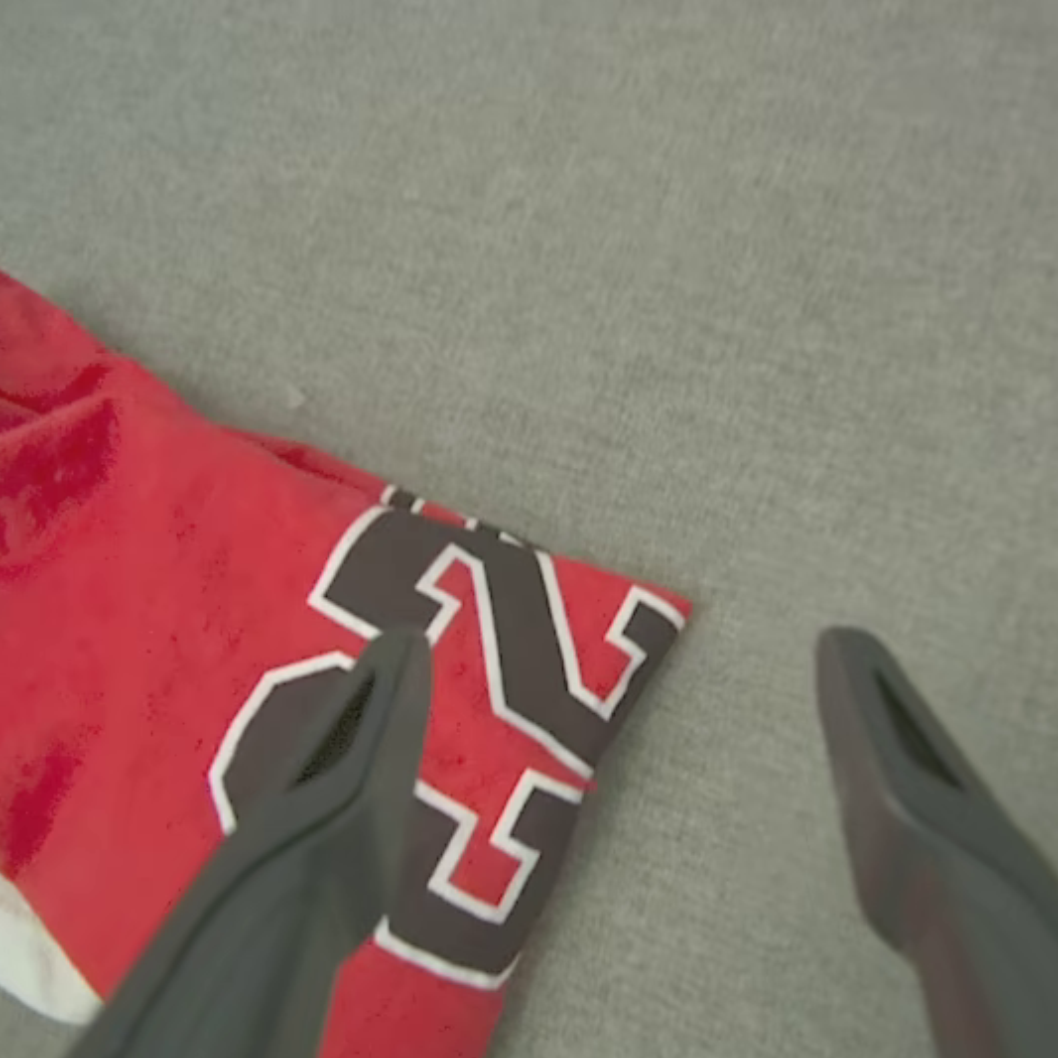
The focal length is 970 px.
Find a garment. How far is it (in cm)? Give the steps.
Pixel: (137, 691)
Opposite edges: (7, 991), (274, 439)
Apparent span = sqrt((274 - 7)^2 + (991 - 439)^2) = 613 px
Physical span ≈ 14.7 cm
Distance from the camera = focal length * physical span / apparent span = 970 * 14.7 / 613 = 23.3 cm
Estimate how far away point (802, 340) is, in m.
0.223
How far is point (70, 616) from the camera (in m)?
0.228
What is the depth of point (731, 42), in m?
0.249
